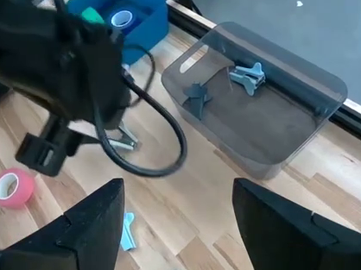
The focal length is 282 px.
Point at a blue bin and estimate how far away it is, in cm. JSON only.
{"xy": [125, 17], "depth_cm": 54.9}
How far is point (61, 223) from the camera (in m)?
0.070
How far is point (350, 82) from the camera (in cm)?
129.9
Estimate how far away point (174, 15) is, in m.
0.533
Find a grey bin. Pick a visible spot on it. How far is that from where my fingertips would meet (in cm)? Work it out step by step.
Where the fingertips would meet: at (183, 190), depth ≈ 10.9 cm
Grey bin: at (254, 102), depth ≈ 42.3 cm
Ahead = object depth − fingertip depth = 42.3 − 10.9 = 31.4 cm
Right of the fingertips ≈ 13.7 cm
Down from the fingertips ≈ -7.9 cm
Distance = √(ahead² + right² + down²) = √(31.4² + 13.7² + (-7.9)²) = 35.2 cm
